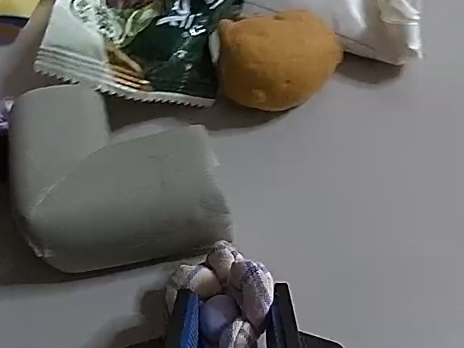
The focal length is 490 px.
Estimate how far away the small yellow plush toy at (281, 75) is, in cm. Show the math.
Physical size ≈ 3.4 cm
Edge pixels: (273, 15), (286, 110)
Size in the image = √((286 - 273)² + (110 - 15)²) = 96 px
Distance = focal length × physical size / size in the image = 490 × 3.4 / 96 = 17.4 cm
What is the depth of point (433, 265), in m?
0.140
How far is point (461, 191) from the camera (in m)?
0.155
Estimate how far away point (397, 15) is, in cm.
17.3
